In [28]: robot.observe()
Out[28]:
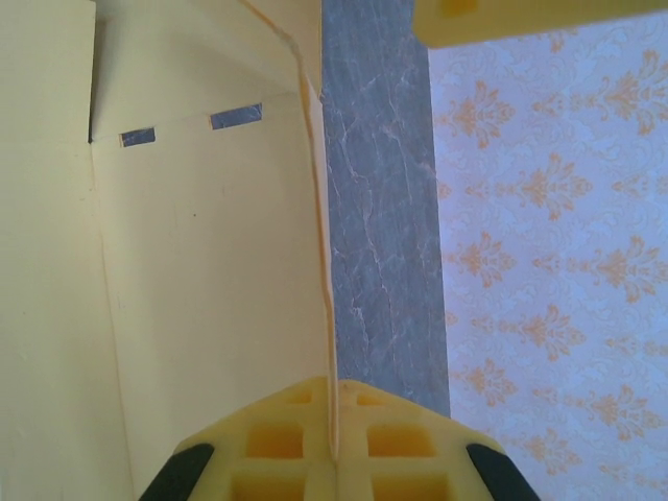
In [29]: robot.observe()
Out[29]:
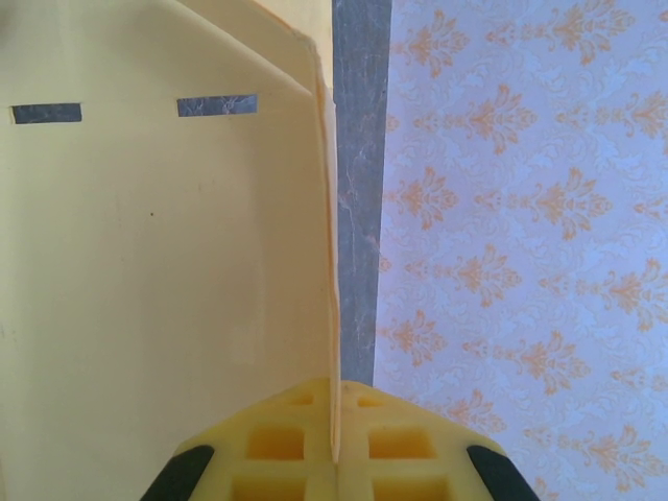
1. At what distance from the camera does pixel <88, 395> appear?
0.141 metres
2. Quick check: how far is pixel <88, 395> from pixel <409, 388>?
0.343 metres
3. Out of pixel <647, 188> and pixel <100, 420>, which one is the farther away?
Pixel <647, 188>
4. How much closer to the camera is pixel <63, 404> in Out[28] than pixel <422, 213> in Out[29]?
0.264 metres
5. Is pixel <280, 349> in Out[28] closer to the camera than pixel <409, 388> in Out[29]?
Yes
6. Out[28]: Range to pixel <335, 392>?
0.081 metres
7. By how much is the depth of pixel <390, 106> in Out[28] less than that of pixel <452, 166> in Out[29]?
0.070 metres
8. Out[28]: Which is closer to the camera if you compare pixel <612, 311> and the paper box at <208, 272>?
The paper box at <208, 272>
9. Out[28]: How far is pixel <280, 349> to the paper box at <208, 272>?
0.043 metres
